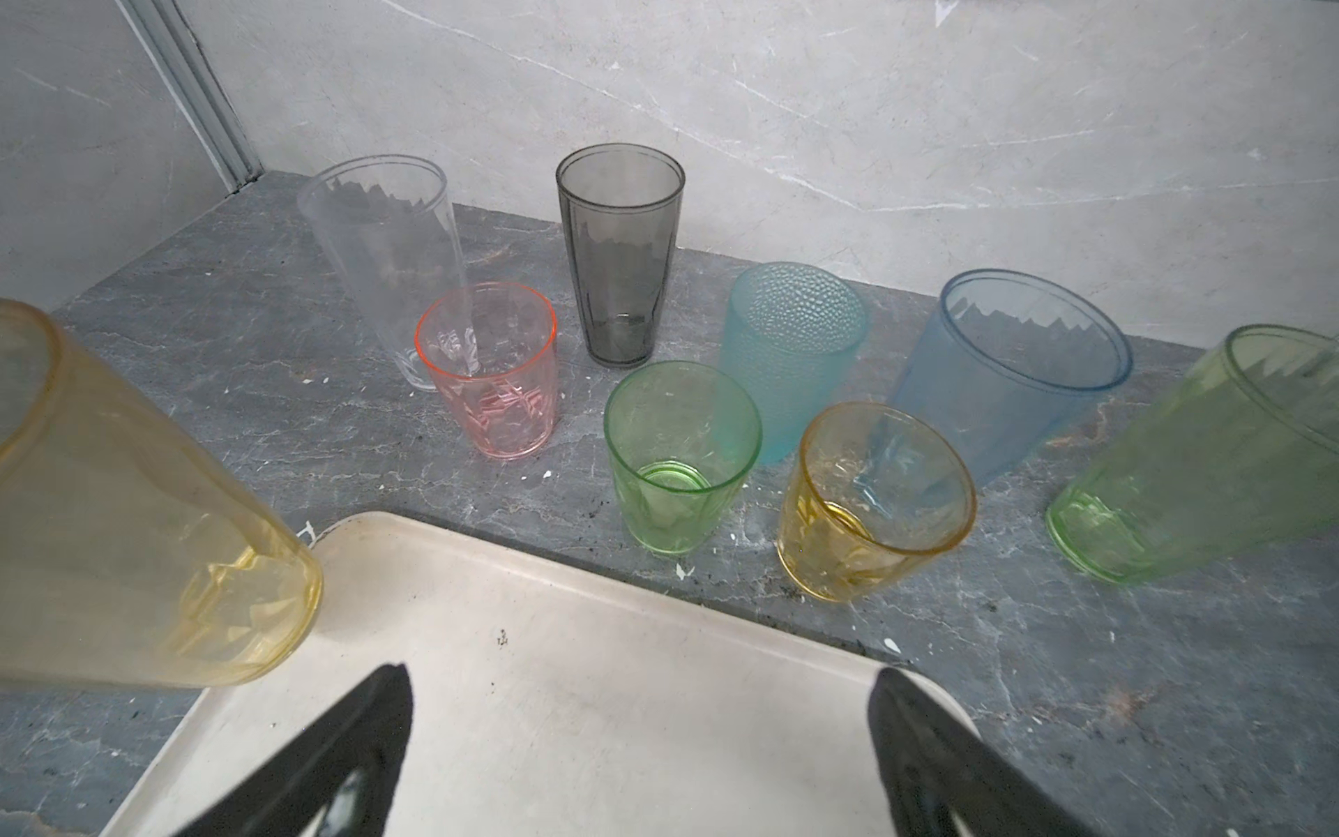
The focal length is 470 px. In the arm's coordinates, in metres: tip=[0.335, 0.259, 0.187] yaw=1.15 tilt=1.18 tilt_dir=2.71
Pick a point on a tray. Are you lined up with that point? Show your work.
Tray: at (616, 710)
Spot straight below the gripper: (636, 784)
Gap right in the image ≈ -0.011 m
Gap up in the image ≈ 0.029 m
Image right, in the arm's axes = (cos(yaw), sin(yaw)) = (cos(1.15), sin(1.15)) = (0.408, 0.913)
Image up, in the arm's axes = (-sin(yaw), cos(yaw)) = (-0.913, 0.408)
Move = gap right · image right + gap up · image up = -0.011 · (0.408, 0.913) + 0.029 · (-0.913, 0.408) = (-0.031, 0.002) m
Goal = tip + move = (0.335, 0.259) + (-0.031, 0.002) = (0.304, 0.261) m
Distance to move = √((-0.031)² + 0.002²) = 0.031 m
Lined up (within 0.02 m)? 0.031 ≥ 0.02, so no
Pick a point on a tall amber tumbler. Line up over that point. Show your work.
Tall amber tumbler: at (160, 585)
Spot straight below the gripper: (636, 784)
Gap right in the image ≈ -0.154 m
Gap up in the image ≈ 0.035 m
Image right, in the arm's axes = (cos(yaw), sin(yaw)) = (cos(1.15), sin(1.15)) = (0.408, 0.913)
Image up, in the arm's axes = (-sin(yaw), cos(yaw)) = (-0.913, 0.408)
Move = gap right · image right + gap up · image up = -0.154 · (0.408, 0.913) + 0.035 · (-0.913, 0.408) = (-0.095, -0.126) m
Goal = tip + move = (0.335, 0.259) + (-0.095, -0.126) = (0.240, 0.133) m
Distance to move = √((-0.095)² + (-0.126)²) = 0.158 m
Lined up before moving (within 0.02 m)? 0.158 ≥ 0.02, so no
